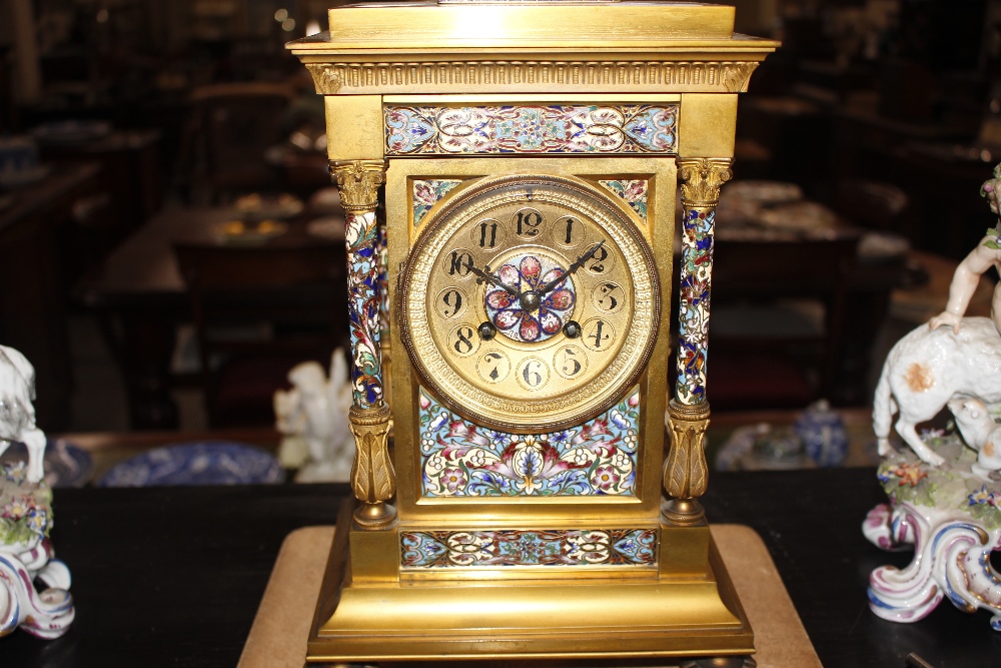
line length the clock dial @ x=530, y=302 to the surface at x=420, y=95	11 centimeters
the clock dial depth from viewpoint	74 centimeters
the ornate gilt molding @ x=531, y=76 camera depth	71 centimeters
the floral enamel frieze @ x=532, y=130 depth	72 centimeters
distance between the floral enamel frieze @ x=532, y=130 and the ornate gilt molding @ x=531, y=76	3 centimeters
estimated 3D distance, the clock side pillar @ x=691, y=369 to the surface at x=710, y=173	10 centimeters
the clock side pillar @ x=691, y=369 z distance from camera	74 centimeters
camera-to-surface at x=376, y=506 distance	77 centimeters
